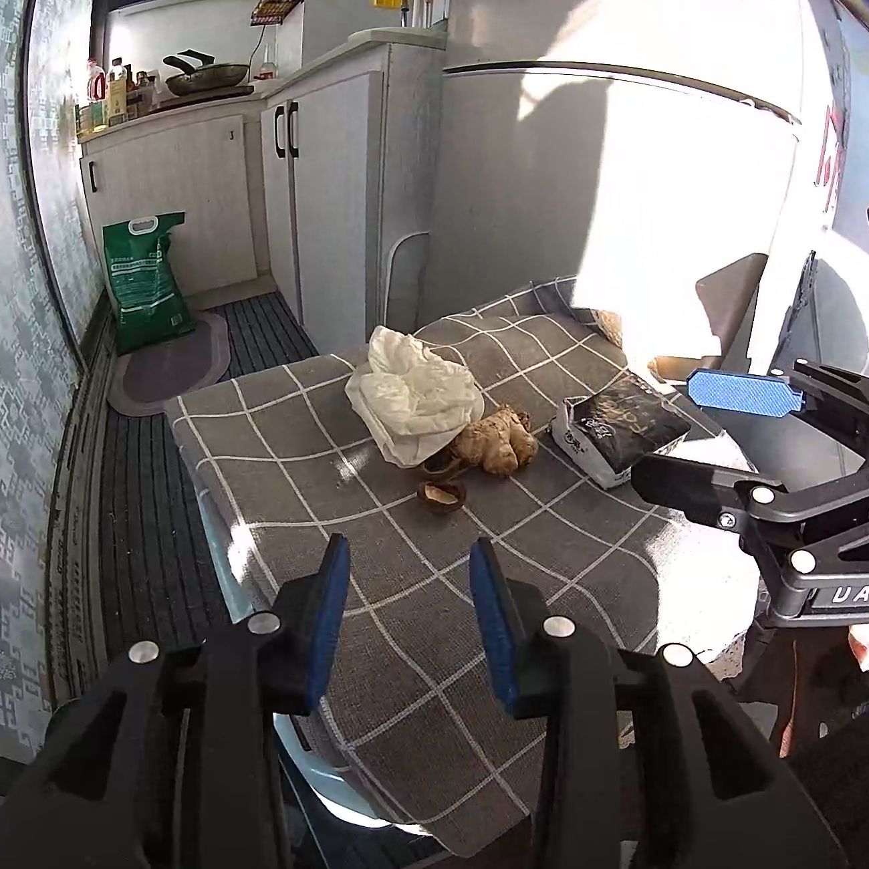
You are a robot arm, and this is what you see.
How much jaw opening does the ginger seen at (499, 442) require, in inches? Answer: The ginger seen at (499, 442): about 1.1 in.
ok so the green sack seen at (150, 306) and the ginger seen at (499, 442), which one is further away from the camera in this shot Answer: It's the green sack.
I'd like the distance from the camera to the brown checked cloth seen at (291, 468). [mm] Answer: Looks like 180 mm.
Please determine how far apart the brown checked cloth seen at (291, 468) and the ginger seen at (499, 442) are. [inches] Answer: The distance is about 3.9 in.
